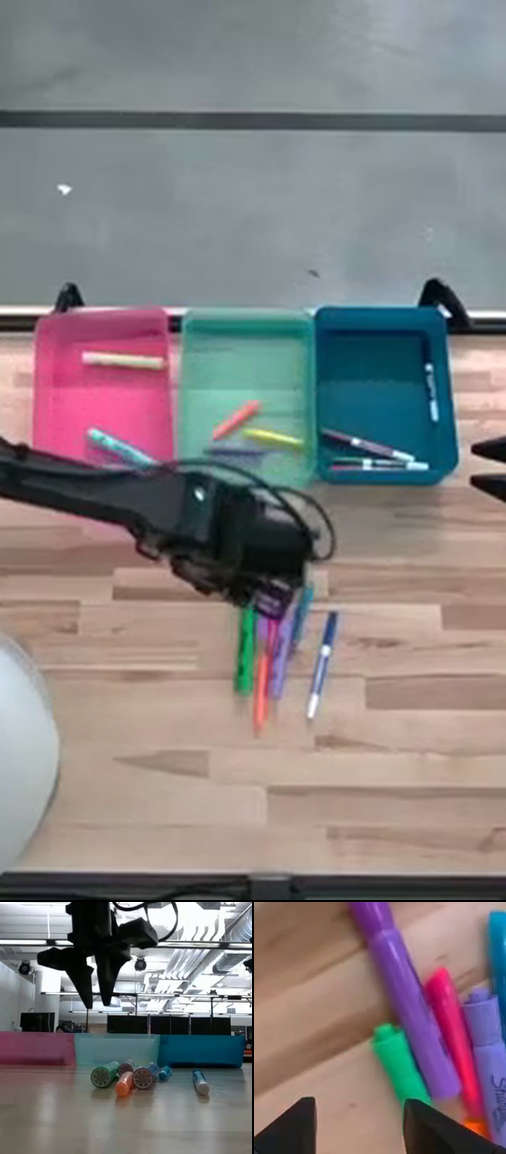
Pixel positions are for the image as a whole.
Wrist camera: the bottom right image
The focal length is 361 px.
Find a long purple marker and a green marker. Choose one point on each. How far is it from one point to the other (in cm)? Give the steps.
Long purple marker: at (401, 984), depth: about 18.0 cm
Green marker: at (401, 1063), depth: about 19.0 cm
Difference across the image: about 4.0 cm
Depth difference = 19.0 - 18.0 = 1.0 cm
Straight-line distance = sqrt(difference across the image^2 + depth difference^2) = sqrt(4.0^2 + 1.0^2) = 4.1 cm
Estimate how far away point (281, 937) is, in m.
0.183
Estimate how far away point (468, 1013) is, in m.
0.191
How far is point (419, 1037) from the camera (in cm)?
18.7
